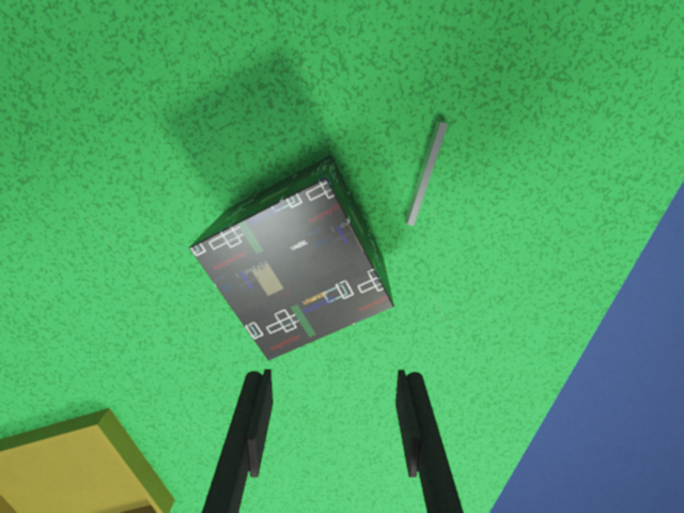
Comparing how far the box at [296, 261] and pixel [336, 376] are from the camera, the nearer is the box at [296, 261].
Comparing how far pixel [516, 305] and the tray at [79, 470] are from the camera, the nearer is pixel [516, 305].
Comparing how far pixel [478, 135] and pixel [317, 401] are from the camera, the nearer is pixel [478, 135].
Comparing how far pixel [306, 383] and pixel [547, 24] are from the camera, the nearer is pixel [547, 24].
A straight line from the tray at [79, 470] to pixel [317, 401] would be 211 millimetres long.
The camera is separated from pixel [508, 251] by 263 millimetres.
